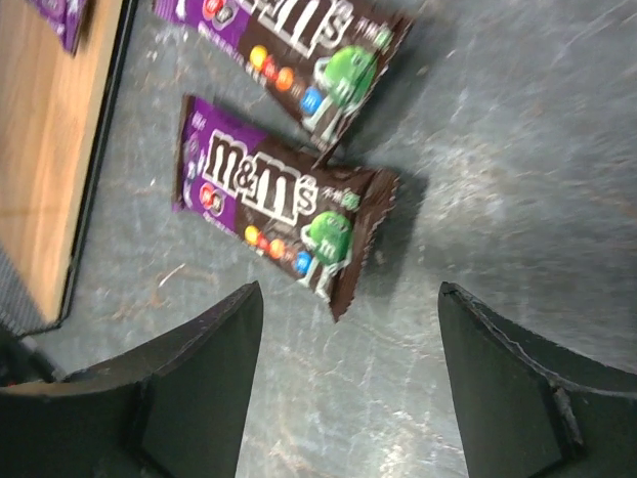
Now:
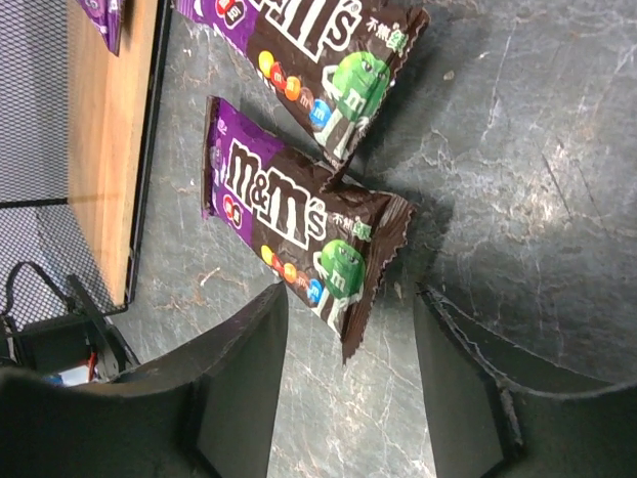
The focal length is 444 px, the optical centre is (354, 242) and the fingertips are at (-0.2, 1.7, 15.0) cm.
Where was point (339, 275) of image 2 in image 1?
[329, 243]
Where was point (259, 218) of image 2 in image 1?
[244, 201]
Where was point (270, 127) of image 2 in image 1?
[248, 121]
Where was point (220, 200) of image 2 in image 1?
[196, 190]
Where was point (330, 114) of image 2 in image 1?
[320, 101]
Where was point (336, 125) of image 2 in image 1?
[326, 111]
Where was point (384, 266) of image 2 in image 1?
[375, 228]
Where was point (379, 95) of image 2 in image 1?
[366, 84]
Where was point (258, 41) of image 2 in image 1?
[251, 38]
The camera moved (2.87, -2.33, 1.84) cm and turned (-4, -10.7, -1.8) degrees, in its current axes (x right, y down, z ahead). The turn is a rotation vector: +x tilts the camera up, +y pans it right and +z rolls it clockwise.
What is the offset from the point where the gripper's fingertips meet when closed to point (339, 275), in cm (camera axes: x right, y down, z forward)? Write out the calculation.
Match in image 1: (329, 243)
Lens distortion: small
Corrected for the turn = (329, 243) rotated by (4, 10.7, 1.8) degrees = (413, 212)
Shift in x = 413 - 339 = 74 px
Pixels from centre = 413 - 354 = 59 px
Depth = (focal length * move right - pixels from centre * move ahead) / shift = (444 * 2.87 - 59 * 1.84) / 74 = (1274.28 - 108.56) / 74 = 1165.72 / 74 = 15.8 cm
Right of the camera = (x - centre x) * depth / focal length = (339 - 354) * 15.8 / 444 = -0.5 cm
Down from the camera = (y - centre y) * depth / focal length = (275 - 242) * 15.8 / 444 = 1.2 cm
From the fingertips = (right, down, depth) - fingertips = (-0.5, 1.2, 15.8) - (-0.2, 1.7, 15.0) = (-0.3, -0.5, 0.8) cm
Would the fingertips close on that exact spot? maybe
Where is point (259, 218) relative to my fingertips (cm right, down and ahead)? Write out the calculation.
Match in image 1: (244, 201)
Lens distortion: small
Corrected for the turn = (244, 201) rotated by (4, 10.7, 1.8) degrees = (330, 169)
Shift in x = 330 - 259 = 71 px
Pixels from centre = 330 - 354 = -24 px
Depth = (focal length * move right - pixels from centre * move ahead) / shift = (444 * 2.87 - (-24) * 1.84) / 71 = (1274.28 - (-44.16)) / 71 = 1318.44 / 71 = 18.6 cm
Right of the camera = (x - centre x) * depth / focal length = (259 - 354) * 18.6 / 444 = -4.0 cm
Down from the camera = (y - centre y) * depth / focal length = (218 - 242) * 18.6 / 444 = -1.0 cm
From the fingertips = (right, down, depth) - fingertips = (-4.0, -1.0, 18.6) - (-0.2, 1.7, 15.0) = (-3.8, -2.7, 3.6) cm
Would the fingertips close on that exact spot? no
